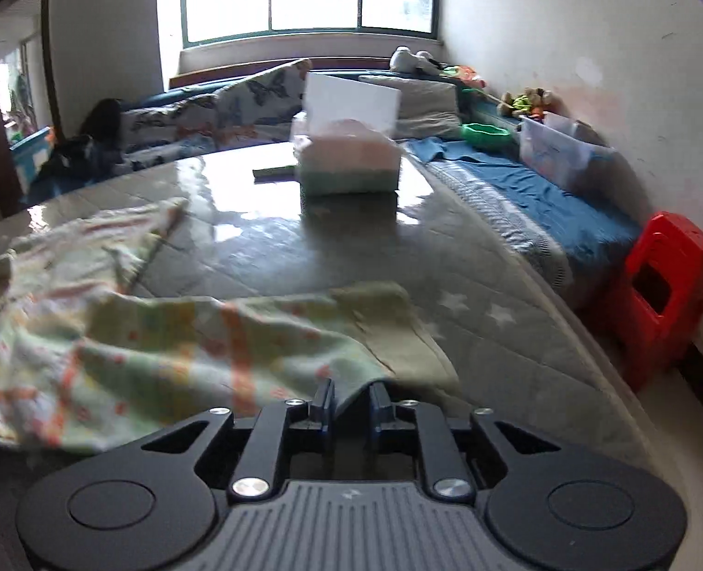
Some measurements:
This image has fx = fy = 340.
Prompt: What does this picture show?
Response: A black two-fingered gripper is at a piece of colourful patterned cloth on a shiny covered table, with a cushioned sofa, toys and a stool around the room.

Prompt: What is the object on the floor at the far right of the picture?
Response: It is a red plastic stool.

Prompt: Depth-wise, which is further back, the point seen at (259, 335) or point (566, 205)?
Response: Point (566, 205)

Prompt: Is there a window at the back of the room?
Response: Yes, there is a window at the back of the room.

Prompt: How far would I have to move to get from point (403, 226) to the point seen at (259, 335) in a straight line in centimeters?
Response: Approximately 19.1cm

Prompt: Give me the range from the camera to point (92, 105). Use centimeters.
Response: Approximately 145.8cm

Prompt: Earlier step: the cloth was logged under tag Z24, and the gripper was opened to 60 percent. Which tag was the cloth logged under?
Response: The cloth was logged under tag Z24.

